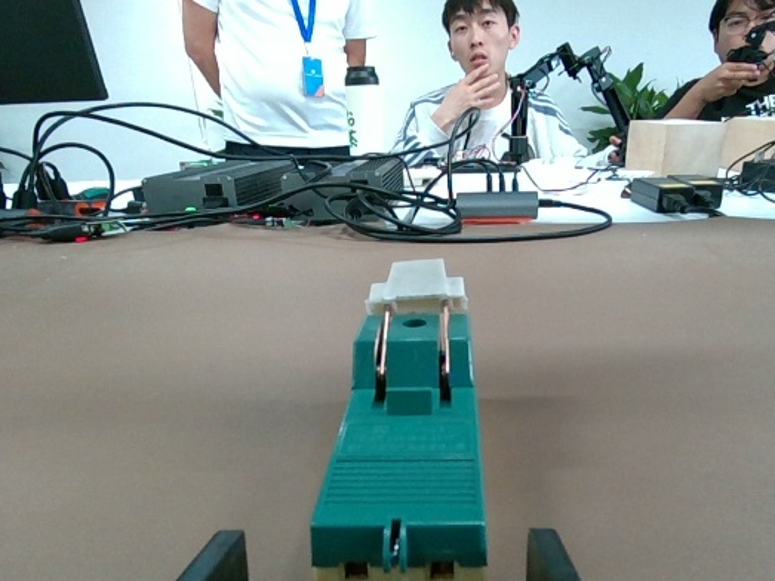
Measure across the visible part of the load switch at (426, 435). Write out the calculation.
Actual size ≈ 4.2 cm
Endpoints: (337, 438), (481, 434)
Size in the image = √((481 − 337)² + (438 − 434)²) = 144 px
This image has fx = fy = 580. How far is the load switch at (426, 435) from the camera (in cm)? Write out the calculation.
Depth = focal length × actual size / size in the image = 580 × 4.2 / 144 = 16.9 cm
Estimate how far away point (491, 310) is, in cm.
36.5
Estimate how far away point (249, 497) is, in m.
0.195
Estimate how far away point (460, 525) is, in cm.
13.6
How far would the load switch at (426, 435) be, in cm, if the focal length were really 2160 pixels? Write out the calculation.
Depth = focal length × actual size / size in the image = 2160 × 4.2 / 144 = 63.0 cm
